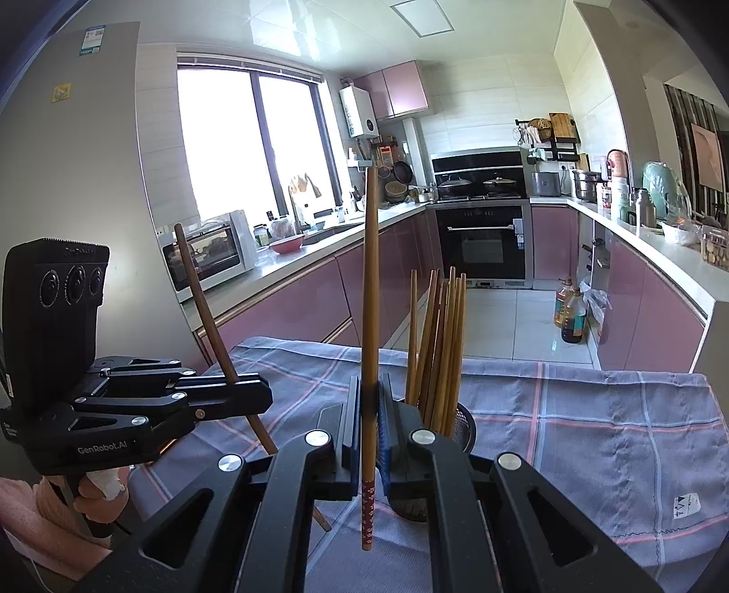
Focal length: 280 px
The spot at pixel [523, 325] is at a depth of 168 cm.
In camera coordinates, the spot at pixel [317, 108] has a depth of 195 cm.
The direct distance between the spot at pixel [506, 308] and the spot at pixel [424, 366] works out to 199 cm.
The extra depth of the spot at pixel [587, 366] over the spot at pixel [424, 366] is 94 cm.
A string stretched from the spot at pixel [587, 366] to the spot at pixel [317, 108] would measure 279 cm.
